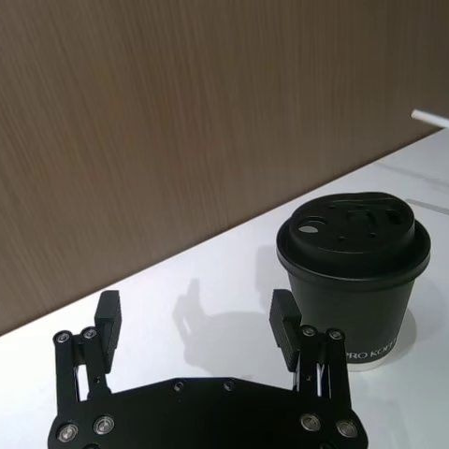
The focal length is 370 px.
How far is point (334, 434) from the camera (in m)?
0.114
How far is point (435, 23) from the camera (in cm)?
47.9
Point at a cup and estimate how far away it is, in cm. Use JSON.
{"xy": [354, 250], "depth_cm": 20.1}
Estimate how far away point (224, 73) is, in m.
0.373
